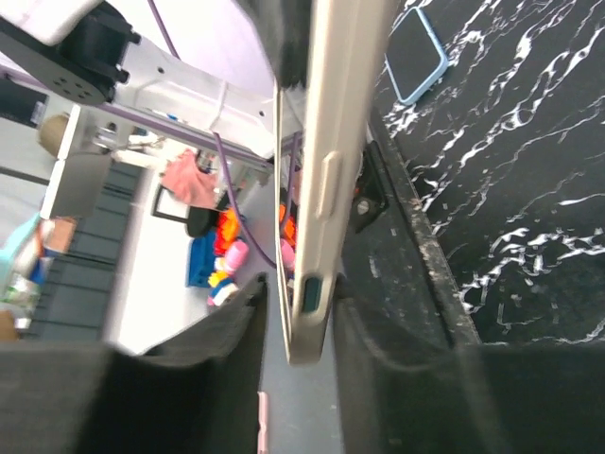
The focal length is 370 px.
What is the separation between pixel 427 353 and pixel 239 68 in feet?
2.471

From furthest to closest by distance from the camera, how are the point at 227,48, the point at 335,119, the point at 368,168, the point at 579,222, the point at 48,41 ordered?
1. the point at 227,48
2. the point at 368,168
3. the point at 48,41
4. the point at 579,222
5. the point at 335,119

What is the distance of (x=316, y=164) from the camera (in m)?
0.078

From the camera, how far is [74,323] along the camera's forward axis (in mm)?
1998

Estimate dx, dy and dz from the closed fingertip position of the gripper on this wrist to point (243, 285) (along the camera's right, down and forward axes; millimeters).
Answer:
(-135, 104, 700)

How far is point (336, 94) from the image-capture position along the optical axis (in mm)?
68

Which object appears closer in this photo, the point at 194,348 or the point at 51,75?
the point at 194,348

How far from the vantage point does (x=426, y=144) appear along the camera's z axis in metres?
0.452

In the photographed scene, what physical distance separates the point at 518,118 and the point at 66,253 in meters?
2.427

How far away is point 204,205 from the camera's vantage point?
4.998 ft

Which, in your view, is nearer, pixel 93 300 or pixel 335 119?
pixel 335 119

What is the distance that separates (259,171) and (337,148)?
2.859ft

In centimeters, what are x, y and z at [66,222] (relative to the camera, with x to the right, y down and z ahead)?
(-145.2, -4.9, 225.6)

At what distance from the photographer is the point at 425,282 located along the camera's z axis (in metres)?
0.403

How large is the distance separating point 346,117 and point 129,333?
236.9 centimetres

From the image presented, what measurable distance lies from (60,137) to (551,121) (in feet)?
10.235

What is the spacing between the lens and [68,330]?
77.39 inches

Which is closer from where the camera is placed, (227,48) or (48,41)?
(48,41)

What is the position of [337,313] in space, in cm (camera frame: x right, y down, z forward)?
(1.0, 2.4, 10.8)

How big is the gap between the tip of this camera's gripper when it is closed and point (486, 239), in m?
0.266

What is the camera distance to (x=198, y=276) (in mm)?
2443

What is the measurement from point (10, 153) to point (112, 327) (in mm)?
1685

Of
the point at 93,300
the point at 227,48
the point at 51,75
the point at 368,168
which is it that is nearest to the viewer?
the point at 51,75

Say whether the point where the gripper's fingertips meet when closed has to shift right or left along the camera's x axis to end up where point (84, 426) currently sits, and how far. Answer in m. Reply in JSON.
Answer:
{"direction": "left", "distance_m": 0.016}

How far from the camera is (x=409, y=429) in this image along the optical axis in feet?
0.158

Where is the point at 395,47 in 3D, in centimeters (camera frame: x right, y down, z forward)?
(13.6, -27.0, 54.3)

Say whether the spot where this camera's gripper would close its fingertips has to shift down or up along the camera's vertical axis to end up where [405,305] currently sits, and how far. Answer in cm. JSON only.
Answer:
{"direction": "down", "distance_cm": 6.4}
